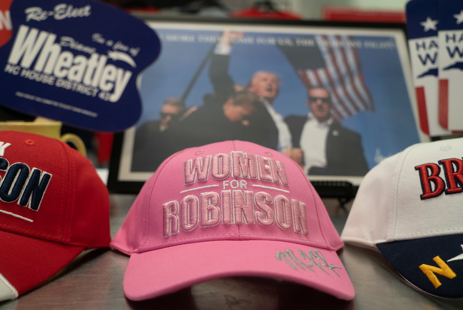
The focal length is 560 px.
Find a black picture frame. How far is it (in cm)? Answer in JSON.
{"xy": [311, 26], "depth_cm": 75.7}
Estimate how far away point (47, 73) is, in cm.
62.4
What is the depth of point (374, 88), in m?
0.721
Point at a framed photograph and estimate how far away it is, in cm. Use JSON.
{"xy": [272, 94], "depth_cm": 70.4}
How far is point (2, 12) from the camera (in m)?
0.624
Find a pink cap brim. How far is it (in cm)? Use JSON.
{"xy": [233, 264], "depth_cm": 41.9}
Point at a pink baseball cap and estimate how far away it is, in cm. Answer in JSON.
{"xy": [229, 224], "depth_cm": 46.1}
